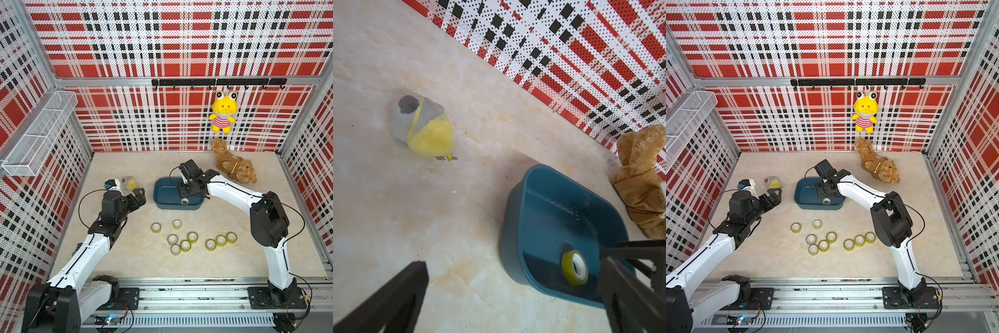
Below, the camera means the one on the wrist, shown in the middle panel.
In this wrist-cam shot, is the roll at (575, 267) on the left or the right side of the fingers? right
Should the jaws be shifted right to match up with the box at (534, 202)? yes
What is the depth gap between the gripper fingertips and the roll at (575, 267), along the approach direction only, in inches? 5.9 inches
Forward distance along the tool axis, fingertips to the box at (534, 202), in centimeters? 20.9 centimeters
